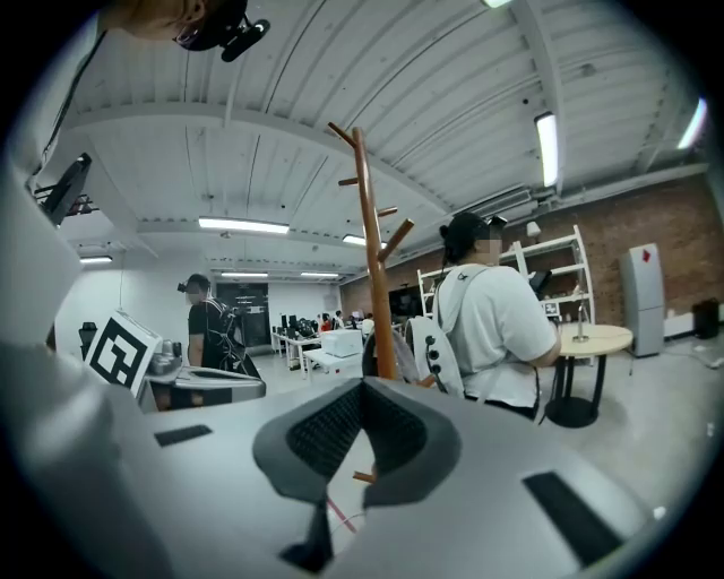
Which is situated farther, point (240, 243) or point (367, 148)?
point (240, 243)

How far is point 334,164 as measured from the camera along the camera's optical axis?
164.4cm

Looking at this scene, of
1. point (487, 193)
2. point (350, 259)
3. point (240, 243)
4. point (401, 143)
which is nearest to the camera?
point (401, 143)

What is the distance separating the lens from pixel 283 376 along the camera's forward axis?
3.15 meters

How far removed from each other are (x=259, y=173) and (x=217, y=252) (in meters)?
2.63

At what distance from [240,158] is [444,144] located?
7.083 ft

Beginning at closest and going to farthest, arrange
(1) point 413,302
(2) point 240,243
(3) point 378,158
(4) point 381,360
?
(4) point 381,360 < (3) point 378,158 < (2) point 240,243 < (1) point 413,302

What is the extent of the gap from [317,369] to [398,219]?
348.8 centimetres

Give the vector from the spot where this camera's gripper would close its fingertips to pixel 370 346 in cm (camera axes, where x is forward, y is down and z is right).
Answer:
(24.6, 6.7, 2.0)

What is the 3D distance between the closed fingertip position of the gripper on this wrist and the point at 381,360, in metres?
0.20

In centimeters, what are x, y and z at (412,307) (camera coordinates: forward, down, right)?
(399.6, 40.0, 115.0)

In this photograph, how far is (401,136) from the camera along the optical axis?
1.35 meters

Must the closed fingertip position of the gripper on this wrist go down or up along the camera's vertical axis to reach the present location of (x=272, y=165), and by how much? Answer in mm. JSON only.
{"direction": "up", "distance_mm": 1413}

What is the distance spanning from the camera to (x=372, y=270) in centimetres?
30.7

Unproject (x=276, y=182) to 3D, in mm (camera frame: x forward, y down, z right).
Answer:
(1750, -1318, -1071)

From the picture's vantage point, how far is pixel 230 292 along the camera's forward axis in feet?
13.50

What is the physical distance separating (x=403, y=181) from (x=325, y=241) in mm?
1958

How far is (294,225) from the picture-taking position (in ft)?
9.10

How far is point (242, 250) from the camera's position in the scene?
128.51 inches

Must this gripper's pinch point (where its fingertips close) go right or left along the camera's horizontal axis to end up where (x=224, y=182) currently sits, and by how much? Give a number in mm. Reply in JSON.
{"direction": "left", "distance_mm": 1490}

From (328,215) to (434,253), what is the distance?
262.6 centimetres

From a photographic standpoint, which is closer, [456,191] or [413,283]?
[456,191]

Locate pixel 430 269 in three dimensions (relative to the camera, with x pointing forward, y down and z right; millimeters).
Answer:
(3975, -503, 1604)

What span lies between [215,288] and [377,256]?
5.41 meters

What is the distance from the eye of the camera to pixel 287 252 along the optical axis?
12.530 ft

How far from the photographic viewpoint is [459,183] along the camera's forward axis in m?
2.06

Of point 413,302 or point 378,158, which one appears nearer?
point 378,158
